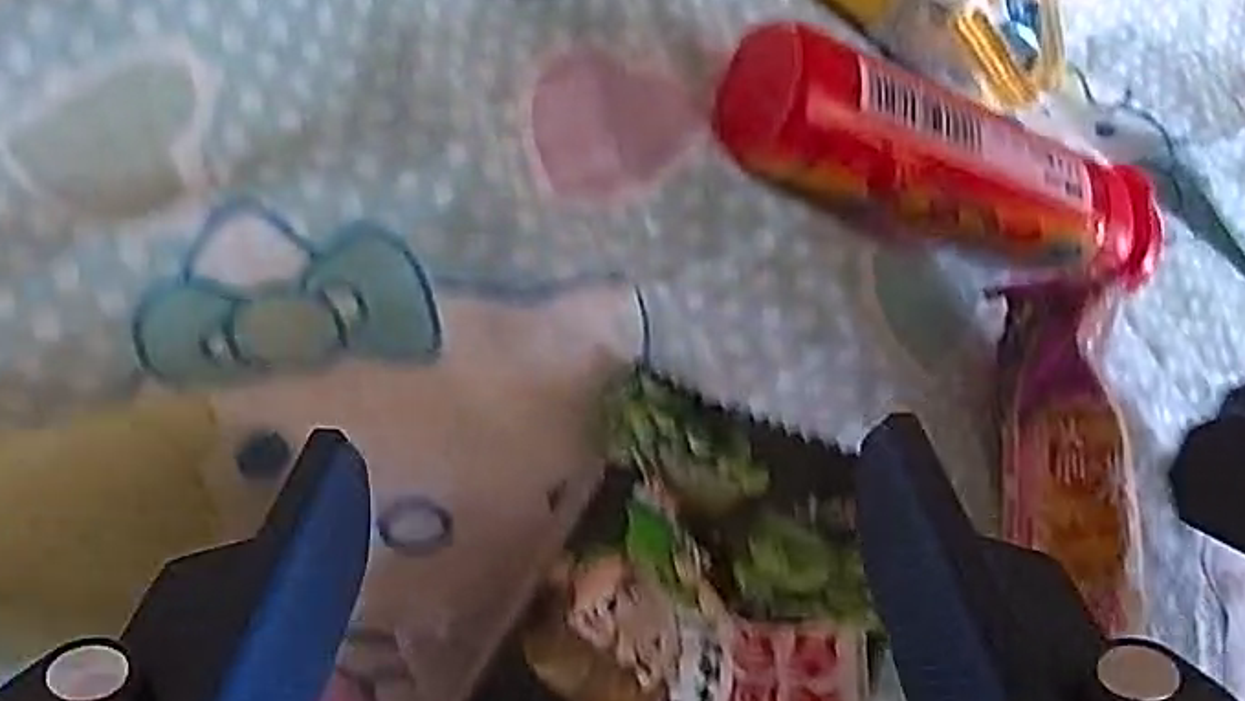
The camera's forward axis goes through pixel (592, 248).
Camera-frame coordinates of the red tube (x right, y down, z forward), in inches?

2.3, -0.2, 7.6

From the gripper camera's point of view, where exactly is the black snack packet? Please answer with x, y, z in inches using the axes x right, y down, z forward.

0.4, 2.3, 5.0

